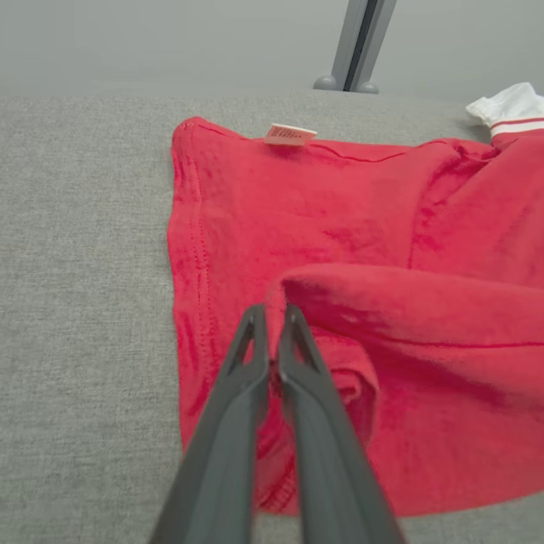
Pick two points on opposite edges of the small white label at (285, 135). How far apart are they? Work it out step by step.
Physical size ≈ 2.5 cm
Endpoints: (267, 133), (308, 139)
Size in pixels = √((308 − 267)² + (139 − 133)²) = 41 px
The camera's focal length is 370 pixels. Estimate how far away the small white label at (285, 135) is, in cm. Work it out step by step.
Depth = focal length × physical size ÷ size in pixels = 370 × 2.5 ÷ 41 = 22.6 cm
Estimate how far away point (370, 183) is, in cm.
22.7
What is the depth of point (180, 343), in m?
0.154
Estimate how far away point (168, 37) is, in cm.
54.1
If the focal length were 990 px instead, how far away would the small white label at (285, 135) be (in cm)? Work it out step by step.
Depth = focal length × physical size ÷ size in pixels = 990 × 2.5 ÷ 41 = 60.4 cm
